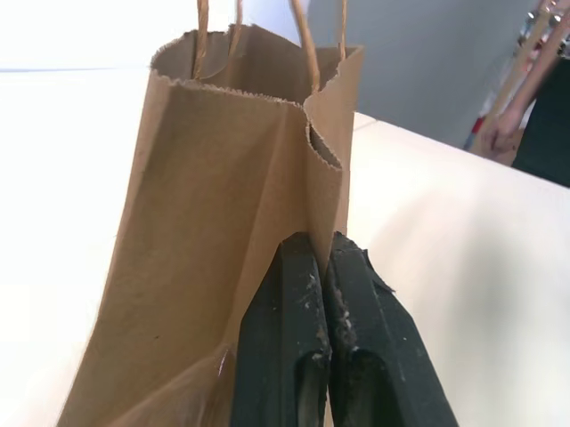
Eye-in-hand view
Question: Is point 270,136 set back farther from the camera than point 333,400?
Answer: Yes

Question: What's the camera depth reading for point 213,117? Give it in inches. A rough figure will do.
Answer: 3 inches

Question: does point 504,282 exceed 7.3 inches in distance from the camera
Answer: Yes

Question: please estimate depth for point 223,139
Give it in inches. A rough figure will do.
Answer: 4 inches

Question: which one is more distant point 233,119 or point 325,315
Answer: Point 233,119

